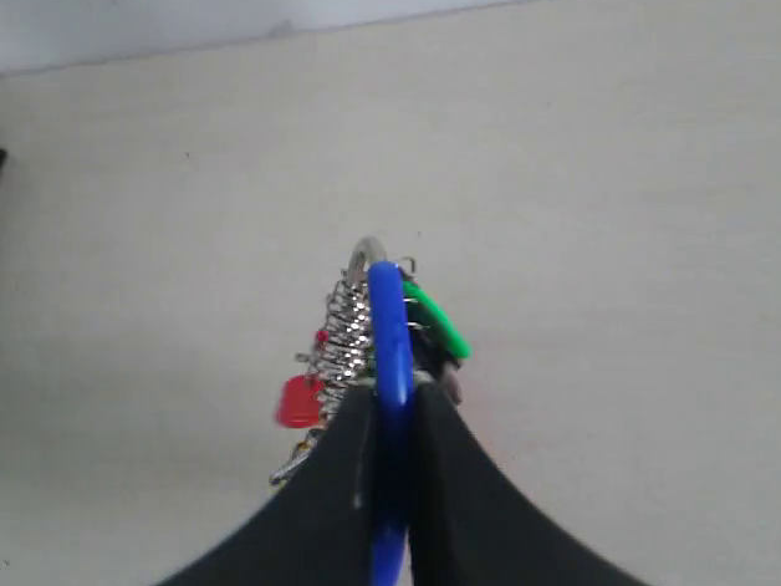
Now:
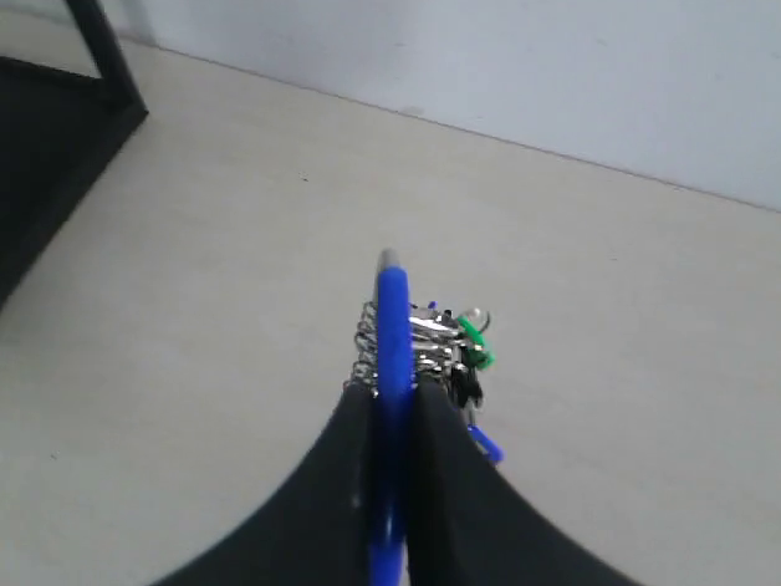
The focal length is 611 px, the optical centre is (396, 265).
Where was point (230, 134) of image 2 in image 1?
[99, 137]
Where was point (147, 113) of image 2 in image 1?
[5, 154]
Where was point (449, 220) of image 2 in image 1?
[361, 132]
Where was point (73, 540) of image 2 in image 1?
out of view
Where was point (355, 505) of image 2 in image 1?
on the gripper
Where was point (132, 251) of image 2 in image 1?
[36, 306]
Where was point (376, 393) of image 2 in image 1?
on the gripper
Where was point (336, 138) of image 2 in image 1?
[211, 94]
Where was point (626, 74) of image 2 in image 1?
out of view
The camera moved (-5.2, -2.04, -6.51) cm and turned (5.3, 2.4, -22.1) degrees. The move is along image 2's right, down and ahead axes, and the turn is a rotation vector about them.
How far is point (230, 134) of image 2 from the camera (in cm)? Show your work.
Same point in image 1: (99, 137)
Lens distortion: small
With the camera's turn undone = (99, 137) rotated by (-5.3, -2.4, 22.1) degrees = (134, 86)
Disparity in x = 134 − 230 = -96 px
Pixels from centre = 134 − 396 = -262 px
Depth = (focal length × move right − pixels from centre × move ahead) / disparity = (611 × (-5.2) − (-262) × (-6.51)) / (-96) = (-3177.2 − 1705.62) / (-96) = -4882.82 / (-96) = 50.9 cm
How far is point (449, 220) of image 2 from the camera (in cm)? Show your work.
Same point in image 1: (361, 132)
Lens distortion: small
With the camera's turn undone = (361, 132) rotated by (-5.3, -2.4, 22.1) degrees = (378, 181)
Disparity in x = 378 − 449 = -71 px
Pixels from centre = 378 − 396 = -18 px
Depth = (focal length × move right − pixels from centre × move ahead) / disparity = (611 × (-5.2) − (-18) × (-6.51)) / (-71) = (-3177.2 − 117.18) / (-71) = -3294.38 / (-71) = 46.4 cm
